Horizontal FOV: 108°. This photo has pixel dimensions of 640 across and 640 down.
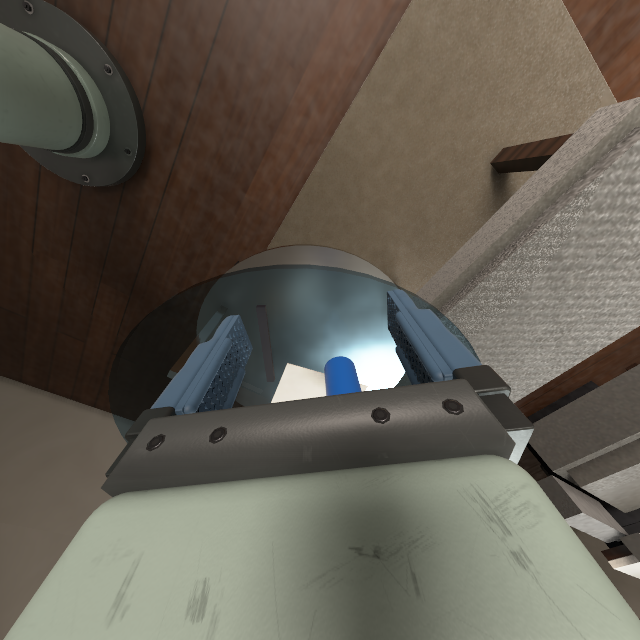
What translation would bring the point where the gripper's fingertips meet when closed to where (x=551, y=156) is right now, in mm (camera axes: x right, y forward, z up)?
(640, 477, 450)

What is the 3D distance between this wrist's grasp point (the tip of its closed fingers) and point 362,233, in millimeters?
985

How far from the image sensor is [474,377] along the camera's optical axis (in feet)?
0.240

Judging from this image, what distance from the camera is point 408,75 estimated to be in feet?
2.566

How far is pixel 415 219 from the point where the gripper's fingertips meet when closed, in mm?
1054

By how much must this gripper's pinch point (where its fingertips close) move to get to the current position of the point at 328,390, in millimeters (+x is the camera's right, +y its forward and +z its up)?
(18, 257, -125)

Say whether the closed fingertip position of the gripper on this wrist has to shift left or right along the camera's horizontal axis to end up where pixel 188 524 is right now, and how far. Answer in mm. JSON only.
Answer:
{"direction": "left", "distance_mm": 22}

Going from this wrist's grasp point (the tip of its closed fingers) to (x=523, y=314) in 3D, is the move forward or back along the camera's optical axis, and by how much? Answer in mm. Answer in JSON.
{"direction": "forward", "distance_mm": 567}

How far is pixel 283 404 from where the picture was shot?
6.6 cm

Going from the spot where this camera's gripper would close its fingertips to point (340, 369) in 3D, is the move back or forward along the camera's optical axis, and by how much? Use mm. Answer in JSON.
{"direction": "forward", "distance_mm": 282}

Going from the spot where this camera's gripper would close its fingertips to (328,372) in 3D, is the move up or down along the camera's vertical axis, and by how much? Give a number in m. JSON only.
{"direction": "down", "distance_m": 0.101}

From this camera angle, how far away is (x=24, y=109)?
0.589 metres

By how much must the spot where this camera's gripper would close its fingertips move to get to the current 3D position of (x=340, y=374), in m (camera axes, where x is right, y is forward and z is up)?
(0.041, 0.270, -0.100)

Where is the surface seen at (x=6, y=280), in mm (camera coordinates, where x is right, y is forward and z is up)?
(-1546, 1130, 195)

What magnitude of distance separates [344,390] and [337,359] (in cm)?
8.6

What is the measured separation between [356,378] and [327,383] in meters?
0.055

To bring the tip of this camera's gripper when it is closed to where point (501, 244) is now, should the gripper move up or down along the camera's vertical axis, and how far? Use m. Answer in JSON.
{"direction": "up", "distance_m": 0.215}

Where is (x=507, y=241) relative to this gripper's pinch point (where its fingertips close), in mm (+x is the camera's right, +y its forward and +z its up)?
(532, 493, 222)

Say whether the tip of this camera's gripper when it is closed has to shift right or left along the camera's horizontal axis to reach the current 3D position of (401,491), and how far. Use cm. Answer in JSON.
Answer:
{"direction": "right", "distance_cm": 1.8}

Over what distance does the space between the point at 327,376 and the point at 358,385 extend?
0.205 feet
